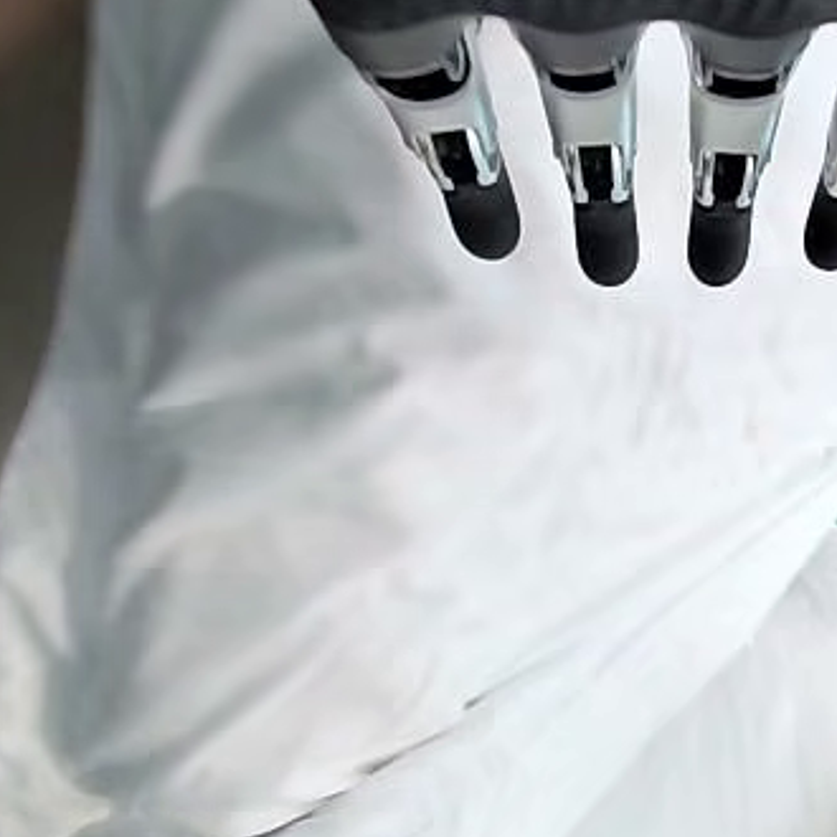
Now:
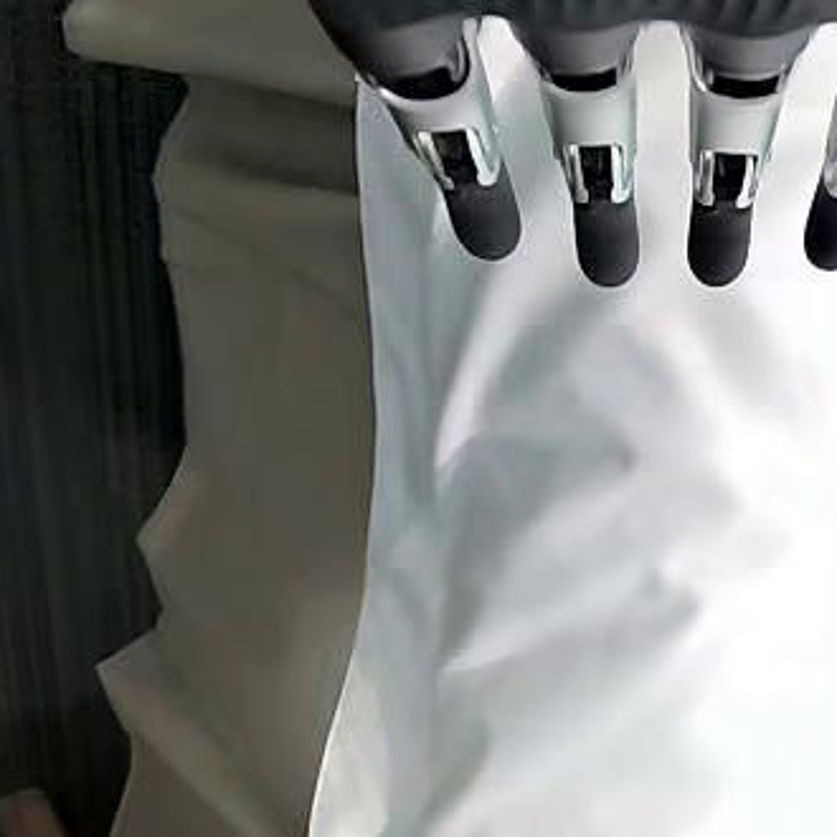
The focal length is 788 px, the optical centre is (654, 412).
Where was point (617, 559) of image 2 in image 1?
[316, 319]
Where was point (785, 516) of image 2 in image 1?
[482, 309]
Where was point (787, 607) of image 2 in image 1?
[477, 390]
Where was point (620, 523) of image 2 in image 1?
[321, 287]
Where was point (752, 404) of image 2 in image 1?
hidden
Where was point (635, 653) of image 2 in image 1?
[327, 407]
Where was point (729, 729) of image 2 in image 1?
[412, 485]
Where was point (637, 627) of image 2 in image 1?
[331, 384]
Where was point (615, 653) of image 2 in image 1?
[307, 404]
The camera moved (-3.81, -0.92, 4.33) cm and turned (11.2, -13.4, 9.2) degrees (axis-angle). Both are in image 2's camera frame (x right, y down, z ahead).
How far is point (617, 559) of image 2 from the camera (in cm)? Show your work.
In image 1: (316, 319)
Lens distortion: small
With the camera's turn undone = (316, 319) rotated by (-11.2, 13.4, -9.2) degrees = (519, 512)
Shift in x = 519 - 617 = -98 px
Pixels from centre = 519 - 654 = -135 px
Depth = (focal length · move right - pixels from centre · move ahead) / shift = (788 · (-3.81) - (-135) · 4.33) / (-98) = (-3002.28 - (-584.55)) / (-98) = -2417.73 / (-98) = 24.7 cm
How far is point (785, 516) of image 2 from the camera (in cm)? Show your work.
In image 1: (482, 309)
Lens distortion: small
With the camera's turn undone = (482, 309) rotated by (-11.2, 13.4, -9.2) degrees = (668, 478)
Shift in x = 668 - 785 = -117 px
Pixels from centre = 668 - 654 = 14 px
Depth = (focal length · move right - pixels from centre · move ahead) / shift = (788 · (-3.81) - 14 · 4.33) / (-117) = (-3002.28 - 60.62) / (-117) = -3062.9 / (-117) = 26.2 cm
